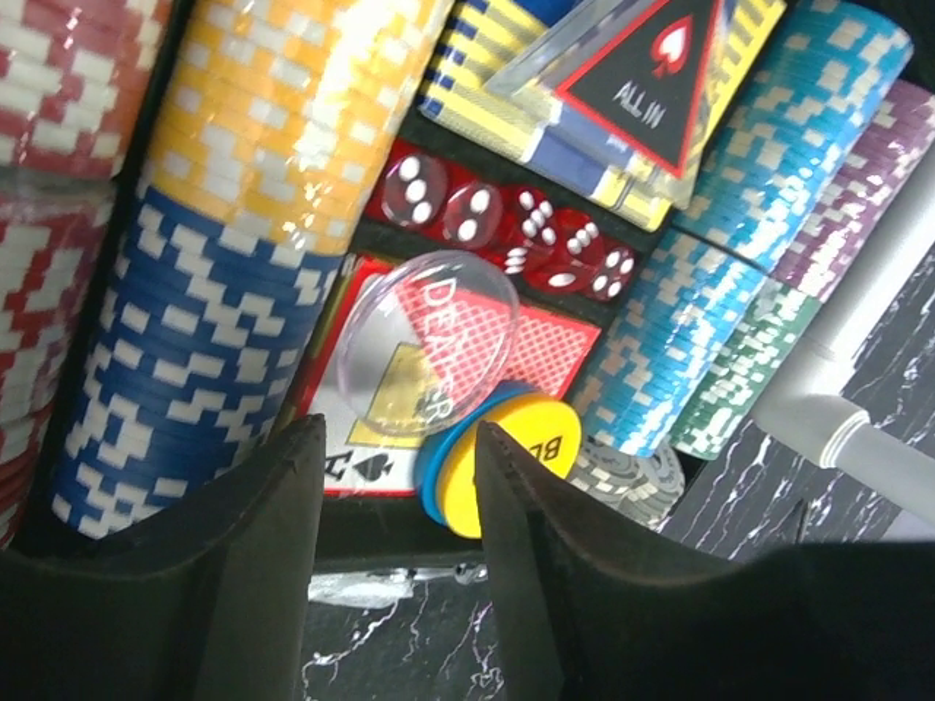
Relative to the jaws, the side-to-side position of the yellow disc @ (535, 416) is 4 cm to the right.
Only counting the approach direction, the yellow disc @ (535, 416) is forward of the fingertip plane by 2 cm.
